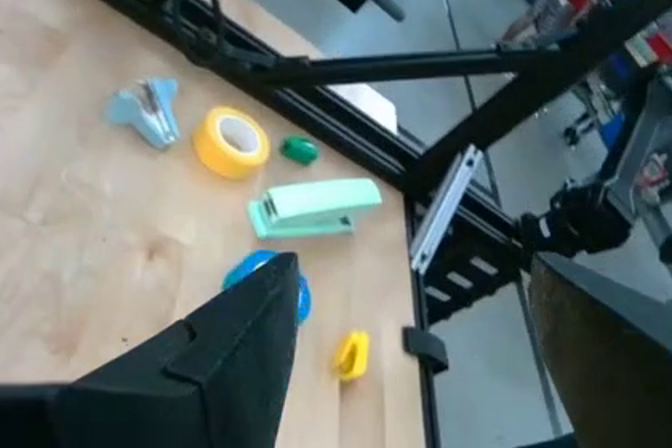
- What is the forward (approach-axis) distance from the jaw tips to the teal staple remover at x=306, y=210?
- 29.5 centimeters.
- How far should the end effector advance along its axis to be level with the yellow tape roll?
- 32.5 centimeters.
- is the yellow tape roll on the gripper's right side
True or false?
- False.
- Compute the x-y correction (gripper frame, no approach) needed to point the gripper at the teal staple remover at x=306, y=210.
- Left 5.8 centimeters; down 11.5 centimeters.
